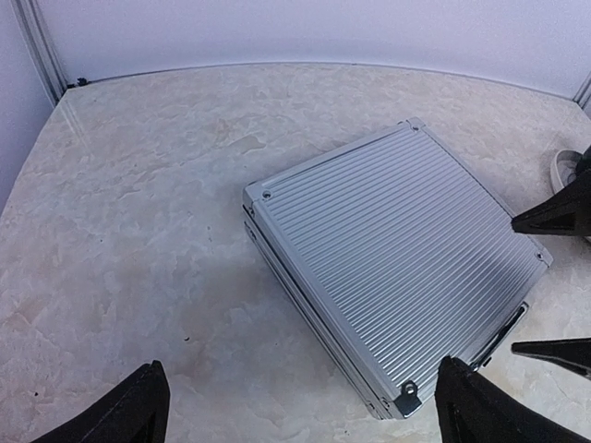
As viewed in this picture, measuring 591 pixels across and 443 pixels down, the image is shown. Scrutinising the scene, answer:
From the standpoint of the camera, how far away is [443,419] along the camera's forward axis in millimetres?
84

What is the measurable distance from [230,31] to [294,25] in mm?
103

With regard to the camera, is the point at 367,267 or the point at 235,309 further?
the point at 235,309

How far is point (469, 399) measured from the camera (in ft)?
0.233

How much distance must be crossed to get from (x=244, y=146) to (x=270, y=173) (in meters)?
0.054

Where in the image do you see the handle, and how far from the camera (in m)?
(502,332), 0.204 m

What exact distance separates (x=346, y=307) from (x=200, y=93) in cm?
36.8

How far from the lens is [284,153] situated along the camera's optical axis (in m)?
0.367

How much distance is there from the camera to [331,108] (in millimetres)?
420

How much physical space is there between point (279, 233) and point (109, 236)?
18.7 centimetres

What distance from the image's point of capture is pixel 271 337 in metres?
0.253

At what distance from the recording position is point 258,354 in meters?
0.244

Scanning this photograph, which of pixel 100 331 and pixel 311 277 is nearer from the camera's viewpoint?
pixel 311 277

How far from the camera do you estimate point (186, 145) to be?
36.9cm

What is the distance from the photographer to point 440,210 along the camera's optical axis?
0.835 ft

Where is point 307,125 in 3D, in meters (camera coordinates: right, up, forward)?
(0.014, 0.122, 0.399)

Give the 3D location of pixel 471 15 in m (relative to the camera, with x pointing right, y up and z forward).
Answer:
(0.311, 0.368, 0.441)

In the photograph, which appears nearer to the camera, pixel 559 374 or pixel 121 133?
pixel 559 374
